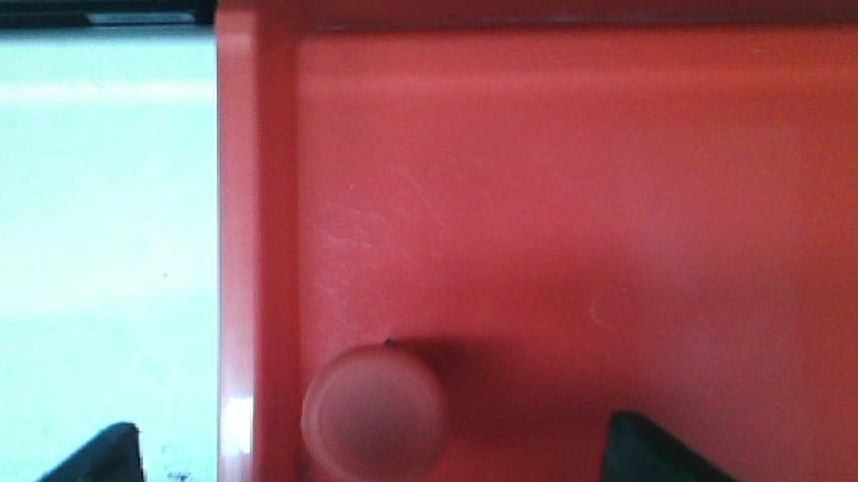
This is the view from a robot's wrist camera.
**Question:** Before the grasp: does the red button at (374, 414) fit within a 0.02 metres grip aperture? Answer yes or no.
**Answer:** No

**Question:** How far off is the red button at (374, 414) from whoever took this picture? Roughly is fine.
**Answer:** Depth: 19 centimetres.

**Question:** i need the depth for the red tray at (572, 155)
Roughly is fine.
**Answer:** I'd estimate 27 centimetres.

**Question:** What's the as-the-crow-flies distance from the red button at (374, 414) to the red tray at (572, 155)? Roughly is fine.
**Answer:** Just about 14 centimetres.

